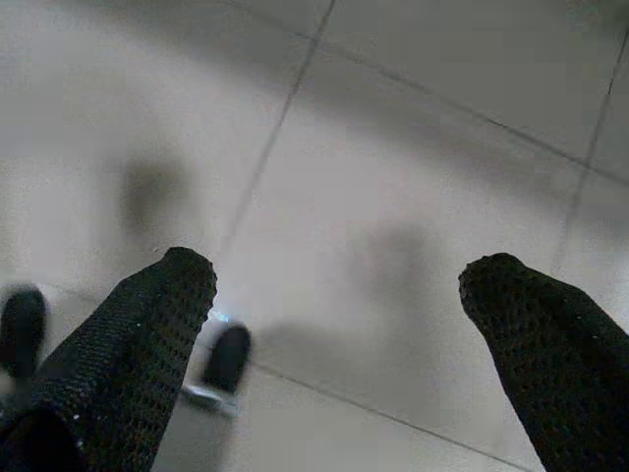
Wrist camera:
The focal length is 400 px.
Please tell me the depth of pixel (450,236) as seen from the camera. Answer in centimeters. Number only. 65.0
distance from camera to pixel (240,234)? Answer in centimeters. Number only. 62.5
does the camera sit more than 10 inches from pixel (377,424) Yes.
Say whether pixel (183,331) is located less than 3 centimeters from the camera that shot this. No.
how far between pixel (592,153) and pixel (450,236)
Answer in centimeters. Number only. 32.6
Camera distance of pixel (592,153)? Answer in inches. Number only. 28.2
